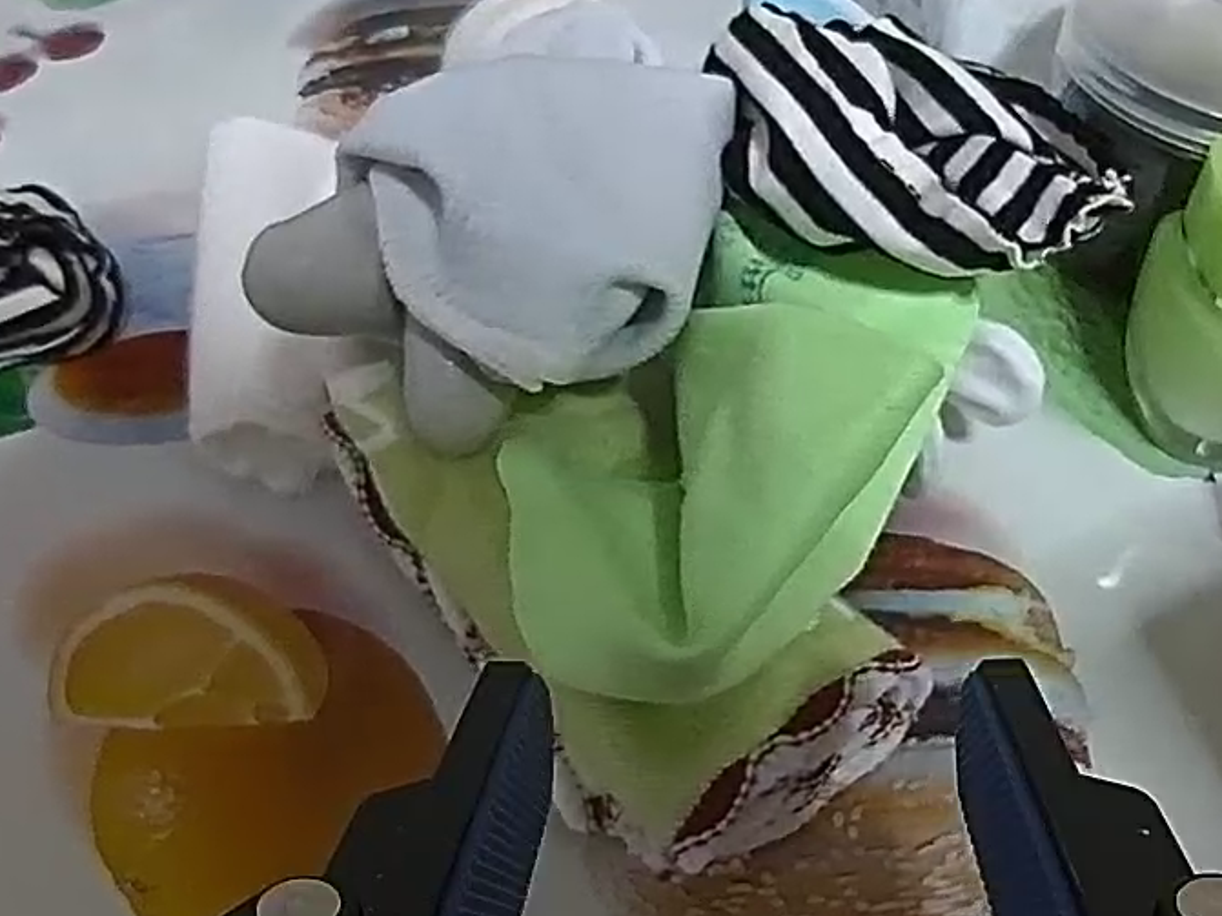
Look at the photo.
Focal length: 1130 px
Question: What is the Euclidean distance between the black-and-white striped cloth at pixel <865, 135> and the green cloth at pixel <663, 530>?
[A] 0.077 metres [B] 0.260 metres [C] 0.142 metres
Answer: [A]

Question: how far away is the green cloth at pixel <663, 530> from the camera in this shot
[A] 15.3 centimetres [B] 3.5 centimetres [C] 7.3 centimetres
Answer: [A]

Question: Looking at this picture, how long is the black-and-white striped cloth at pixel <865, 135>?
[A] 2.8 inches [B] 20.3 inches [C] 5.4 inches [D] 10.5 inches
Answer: [A]

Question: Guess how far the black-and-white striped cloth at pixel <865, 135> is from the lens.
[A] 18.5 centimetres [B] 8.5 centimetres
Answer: [A]

